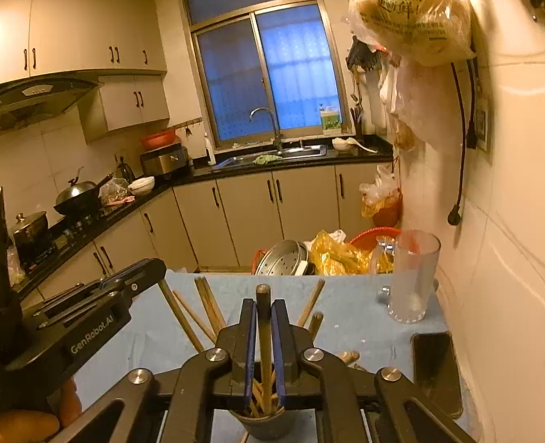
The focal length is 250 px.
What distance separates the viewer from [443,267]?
622mm

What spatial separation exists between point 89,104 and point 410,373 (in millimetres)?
2046

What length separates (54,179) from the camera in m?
1.150

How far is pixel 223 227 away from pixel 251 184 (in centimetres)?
38.7

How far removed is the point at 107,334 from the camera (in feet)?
0.330

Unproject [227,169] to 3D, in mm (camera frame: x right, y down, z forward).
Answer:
(-275, -323, 1526)

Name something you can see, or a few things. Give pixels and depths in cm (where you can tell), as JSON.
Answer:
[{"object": "black phone", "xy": [435, 365], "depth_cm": 27.6}, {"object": "clear glass mug", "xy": [413, 275]}, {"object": "darker chopstick", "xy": [263, 340]}]

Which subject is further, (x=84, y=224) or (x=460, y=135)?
(x=84, y=224)

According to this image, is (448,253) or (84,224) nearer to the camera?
(448,253)

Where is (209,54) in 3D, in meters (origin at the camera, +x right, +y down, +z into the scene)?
(-0.523, -1.477, 1.788)

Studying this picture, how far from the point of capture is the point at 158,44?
160.6cm

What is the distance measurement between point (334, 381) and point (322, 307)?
0.423 m

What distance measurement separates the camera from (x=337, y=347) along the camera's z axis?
36.6cm

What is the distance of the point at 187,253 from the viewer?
70.31 inches

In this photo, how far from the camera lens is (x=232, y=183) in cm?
152.7

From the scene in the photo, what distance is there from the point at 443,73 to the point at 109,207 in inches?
65.22

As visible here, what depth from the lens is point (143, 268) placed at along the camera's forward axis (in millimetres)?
169

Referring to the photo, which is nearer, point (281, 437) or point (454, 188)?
point (281, 437)
